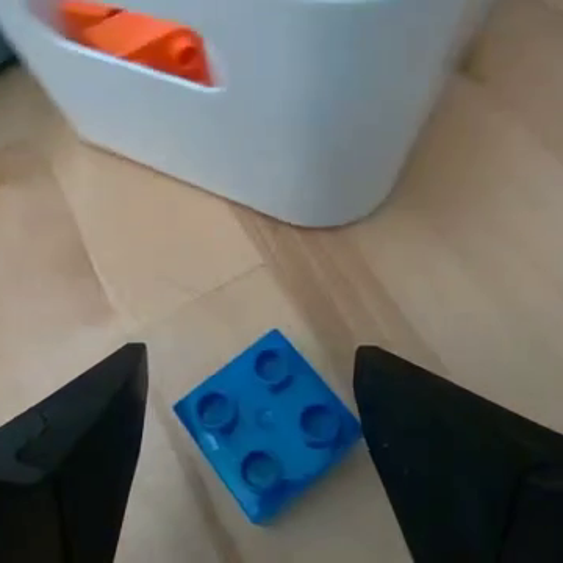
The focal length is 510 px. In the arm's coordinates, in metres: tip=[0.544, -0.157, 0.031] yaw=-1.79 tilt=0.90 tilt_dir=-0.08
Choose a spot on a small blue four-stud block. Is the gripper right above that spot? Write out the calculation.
Small blue four-stud block: pixel (266, 423)
Going straight down, the gripper lands at: (260, 395)
Error right in the picture ≈ 0.002 m
Error up in the picture ≈ -0.007 m
Picture right, in the arm's axes = (cos(yaw), sin(yaw)) = (cos(-1.79), sin(-1.79)) = (-0.217, -0.976)
Picture up, in the arm's axes = (-sin(yaw), cos(yaw)) = (0.976, -0.217)
Move = error right · picture right + error up · picture up = 0.002 · (-0.217, -0.976) + (-0.007) · (0.976, -0.217) = (-0.007, 0.000) m
New position = tip + move = (0.544, -0.157) + (-0.007, 0.000) = (0.537, -0.157) m
Distance to move = √((-0.007)² + 0.000²) = 0.007 m
Lined up (within 0.02 m)? 0.007 < 0.02, so yes
